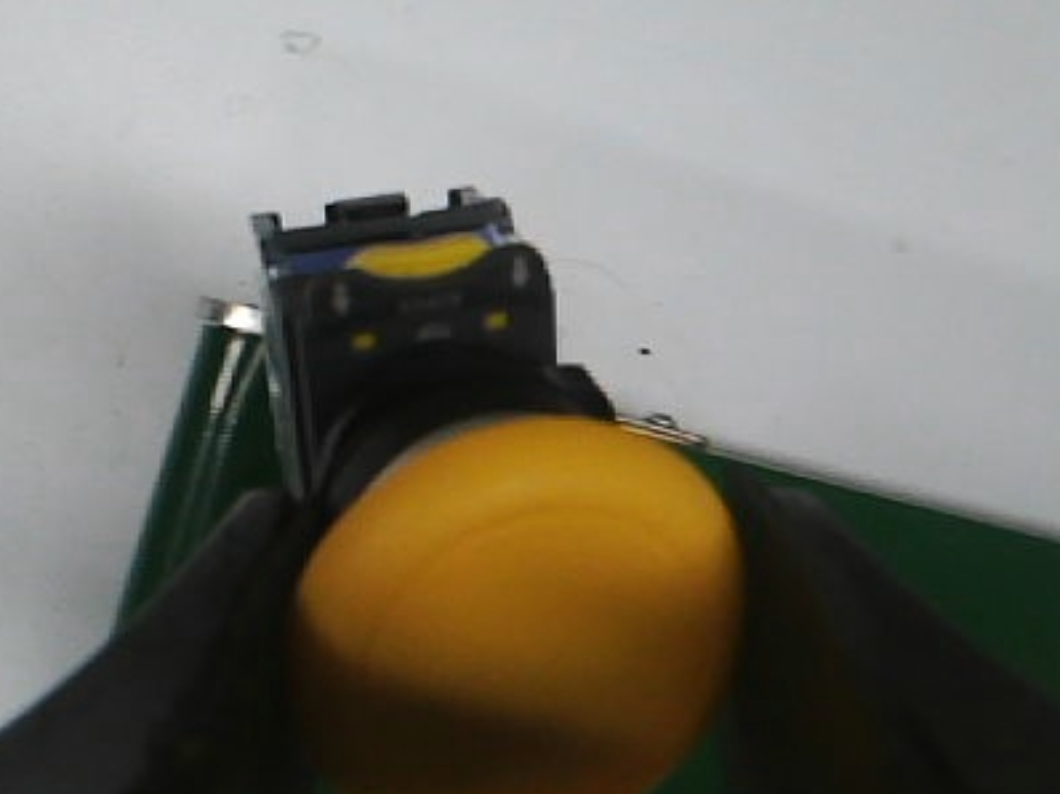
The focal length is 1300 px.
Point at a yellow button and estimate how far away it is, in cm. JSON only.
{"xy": [518, 632], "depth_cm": 10.5}
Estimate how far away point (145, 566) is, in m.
0.260
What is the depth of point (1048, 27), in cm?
39.4
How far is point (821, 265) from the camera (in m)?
0.371
